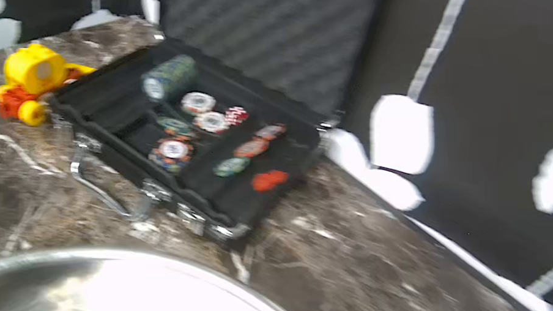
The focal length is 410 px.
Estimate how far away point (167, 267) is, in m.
0.195
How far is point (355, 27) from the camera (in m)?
0.438
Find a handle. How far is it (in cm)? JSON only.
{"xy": [156, 193], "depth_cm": 41.7}
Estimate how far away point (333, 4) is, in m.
0.442
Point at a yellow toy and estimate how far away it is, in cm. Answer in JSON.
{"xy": [38, 73], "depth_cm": 49.6}
